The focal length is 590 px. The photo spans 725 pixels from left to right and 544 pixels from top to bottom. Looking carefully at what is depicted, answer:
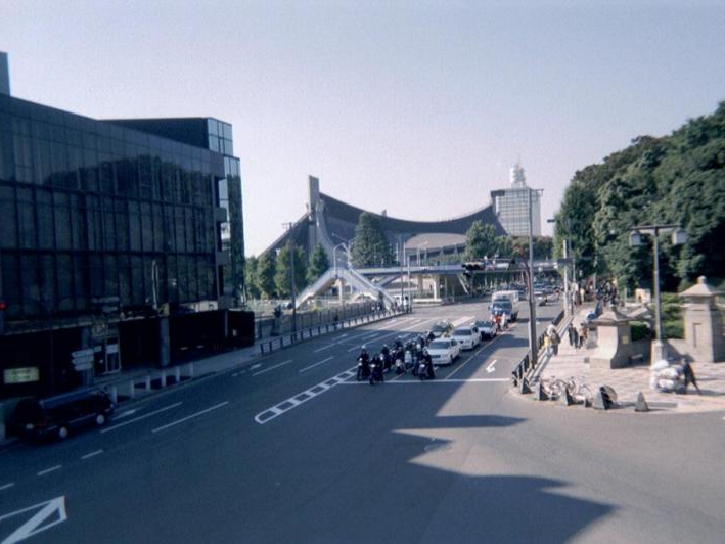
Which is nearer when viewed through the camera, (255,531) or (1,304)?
(255,531)

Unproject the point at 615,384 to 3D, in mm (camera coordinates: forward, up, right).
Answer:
(23271, -4479, 10010)

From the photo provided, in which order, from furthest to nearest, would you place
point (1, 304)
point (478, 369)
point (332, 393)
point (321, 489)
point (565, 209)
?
point (565, 209) → point (478, 369) → point (332, 393) → point (1, 304) → point (321, 489)

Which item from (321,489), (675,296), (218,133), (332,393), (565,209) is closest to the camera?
(321,489)

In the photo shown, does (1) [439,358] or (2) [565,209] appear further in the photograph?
(2) [565,209]

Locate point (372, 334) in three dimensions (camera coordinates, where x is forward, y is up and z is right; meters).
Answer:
(50.03, -5.35, 0.87)

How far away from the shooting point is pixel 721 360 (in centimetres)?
2660

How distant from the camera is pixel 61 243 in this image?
32.4 metres

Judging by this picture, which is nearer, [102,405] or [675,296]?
[102,405]

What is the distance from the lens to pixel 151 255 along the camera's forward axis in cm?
3960

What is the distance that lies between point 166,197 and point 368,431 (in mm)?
28951

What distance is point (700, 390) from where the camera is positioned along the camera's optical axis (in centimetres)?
2109

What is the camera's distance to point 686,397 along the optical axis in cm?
2025

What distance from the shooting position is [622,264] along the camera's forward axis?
4598 cm

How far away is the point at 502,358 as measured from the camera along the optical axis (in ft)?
110

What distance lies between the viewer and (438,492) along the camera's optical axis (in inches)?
495

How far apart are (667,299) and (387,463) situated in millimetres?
27907

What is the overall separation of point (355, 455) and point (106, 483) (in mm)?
6393

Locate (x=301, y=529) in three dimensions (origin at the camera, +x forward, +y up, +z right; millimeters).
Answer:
(11058, -4837, -1155)

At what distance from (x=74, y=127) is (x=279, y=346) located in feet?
67.0

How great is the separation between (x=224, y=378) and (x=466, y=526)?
2378 cm

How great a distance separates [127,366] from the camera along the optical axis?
38.9m

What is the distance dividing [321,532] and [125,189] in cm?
3213
